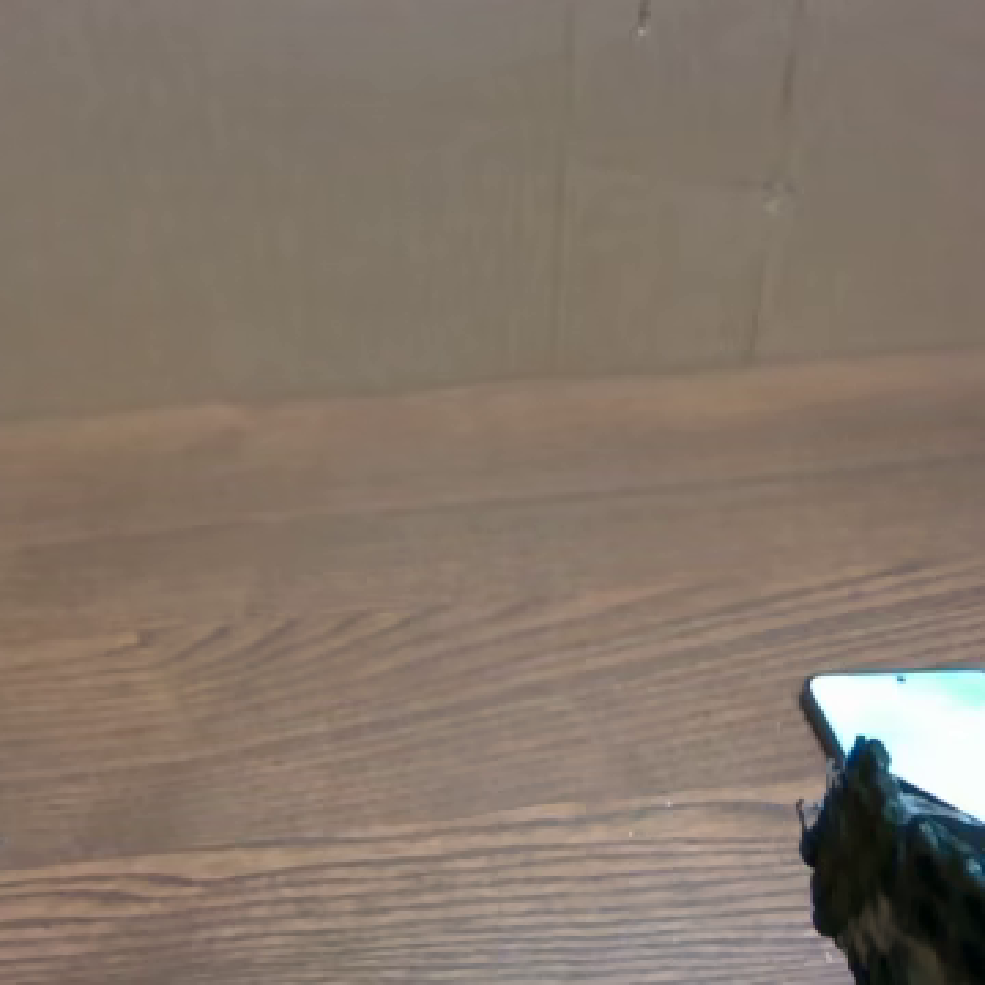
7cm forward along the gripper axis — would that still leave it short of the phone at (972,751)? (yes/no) Yes
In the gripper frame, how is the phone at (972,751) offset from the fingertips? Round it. Right: 20cm; down: 14cm; forward: 17cm
